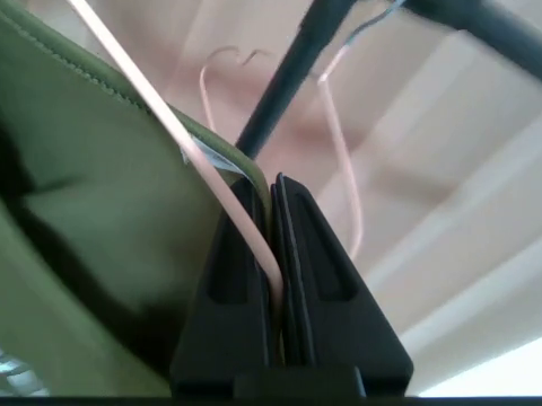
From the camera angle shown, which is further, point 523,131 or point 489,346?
point 489,346

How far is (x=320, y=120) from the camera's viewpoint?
52.7 cm

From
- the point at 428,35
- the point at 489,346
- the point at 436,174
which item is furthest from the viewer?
the point at 489,346

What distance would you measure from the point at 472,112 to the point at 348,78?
19.4cm

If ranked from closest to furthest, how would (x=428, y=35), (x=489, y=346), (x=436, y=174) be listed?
(x=428, y=35), (x=436, y=174), (x=489, y=346)

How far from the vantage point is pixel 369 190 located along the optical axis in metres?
0.631

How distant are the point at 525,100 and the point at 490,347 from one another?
0.579 meters

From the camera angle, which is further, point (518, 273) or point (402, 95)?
point (518, 273)

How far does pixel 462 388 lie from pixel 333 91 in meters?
0.840

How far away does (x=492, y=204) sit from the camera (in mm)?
674

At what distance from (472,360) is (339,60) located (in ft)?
2.588

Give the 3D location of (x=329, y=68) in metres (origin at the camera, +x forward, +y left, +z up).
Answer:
(0.468, -0.072, 0.169)

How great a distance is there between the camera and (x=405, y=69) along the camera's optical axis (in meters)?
0.479

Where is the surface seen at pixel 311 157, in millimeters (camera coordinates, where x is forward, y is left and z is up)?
(573, -60, 70)

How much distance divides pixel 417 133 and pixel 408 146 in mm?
23

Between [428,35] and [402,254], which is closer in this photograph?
[428,35]

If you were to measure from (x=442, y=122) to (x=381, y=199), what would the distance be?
0.160 meters

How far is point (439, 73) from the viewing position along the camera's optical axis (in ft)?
1.606

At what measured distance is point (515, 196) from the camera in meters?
0.657

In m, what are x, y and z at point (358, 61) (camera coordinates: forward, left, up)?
(0.466, -0.108, 0.176)

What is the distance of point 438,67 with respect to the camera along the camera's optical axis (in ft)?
1.579

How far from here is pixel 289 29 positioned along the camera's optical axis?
433 millimetres

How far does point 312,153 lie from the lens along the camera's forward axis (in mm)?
567
